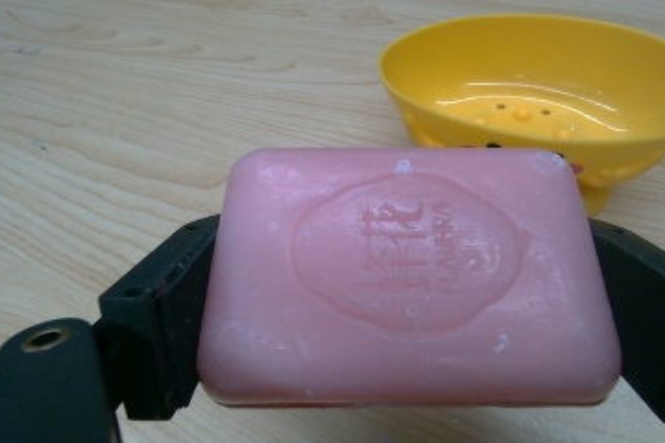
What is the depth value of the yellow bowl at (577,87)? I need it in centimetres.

About 18.1 centimetres

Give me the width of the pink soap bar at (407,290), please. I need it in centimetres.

About 4.7 centimetres

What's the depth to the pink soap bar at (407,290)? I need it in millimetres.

About 70 millimetres

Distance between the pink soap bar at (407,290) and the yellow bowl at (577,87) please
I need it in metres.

About 0.160 metres

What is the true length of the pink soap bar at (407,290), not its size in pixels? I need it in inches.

About 2.8 inches

